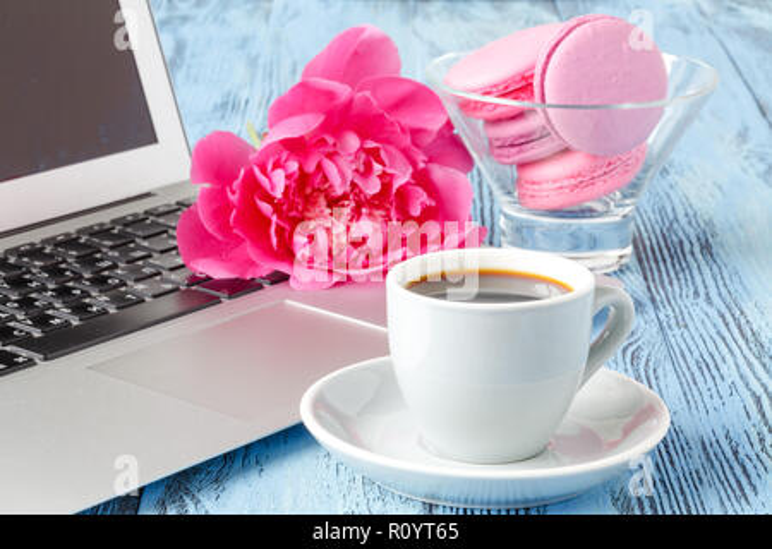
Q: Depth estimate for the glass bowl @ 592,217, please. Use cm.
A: 75.2cm
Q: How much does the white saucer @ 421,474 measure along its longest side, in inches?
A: 4.3in
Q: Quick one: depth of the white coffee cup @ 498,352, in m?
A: 0.543m
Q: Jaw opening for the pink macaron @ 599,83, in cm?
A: 5.3cm
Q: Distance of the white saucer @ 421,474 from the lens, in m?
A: 0.531m
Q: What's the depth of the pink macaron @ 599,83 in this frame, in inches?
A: 27.6in
